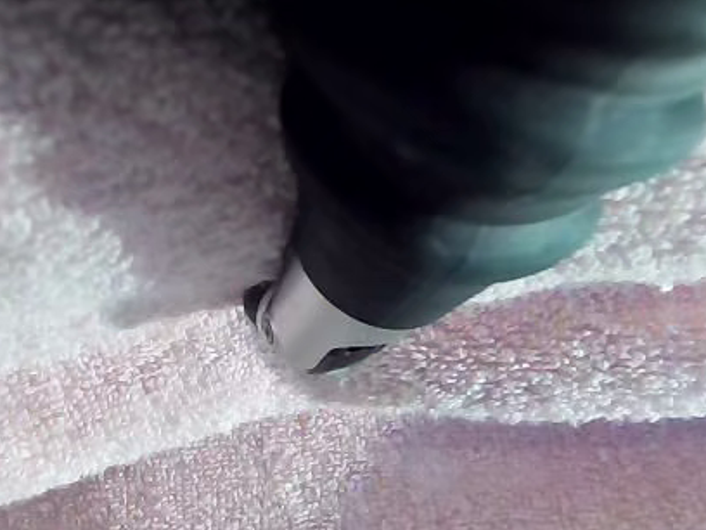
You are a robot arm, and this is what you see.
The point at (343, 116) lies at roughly 6.4cm from the camera.
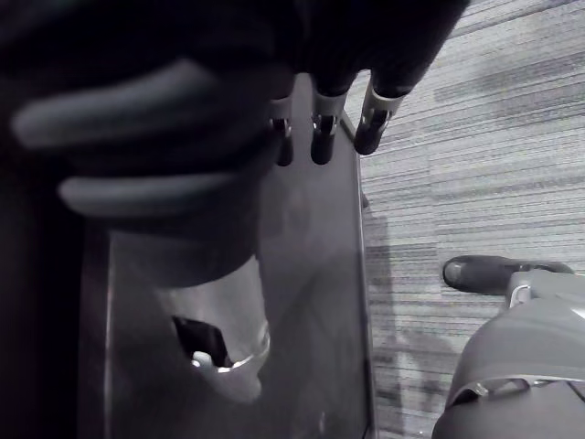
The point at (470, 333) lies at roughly 50.8cm from the camera.
